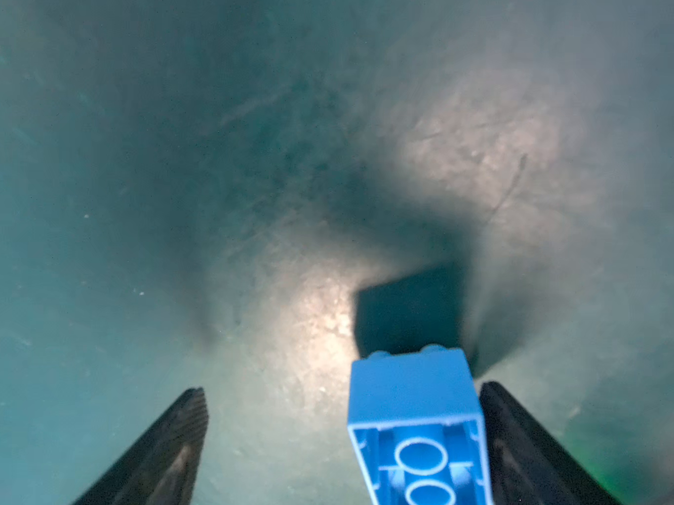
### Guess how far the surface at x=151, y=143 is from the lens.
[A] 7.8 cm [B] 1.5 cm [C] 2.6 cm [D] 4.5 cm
A

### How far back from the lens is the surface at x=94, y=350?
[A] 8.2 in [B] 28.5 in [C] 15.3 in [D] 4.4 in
D

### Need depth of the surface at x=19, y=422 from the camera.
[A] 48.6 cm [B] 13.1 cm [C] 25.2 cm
B

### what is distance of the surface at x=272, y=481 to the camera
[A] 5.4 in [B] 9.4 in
A

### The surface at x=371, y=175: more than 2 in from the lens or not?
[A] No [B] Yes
B

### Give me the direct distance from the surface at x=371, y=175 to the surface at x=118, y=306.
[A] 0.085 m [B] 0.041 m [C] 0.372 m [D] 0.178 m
A

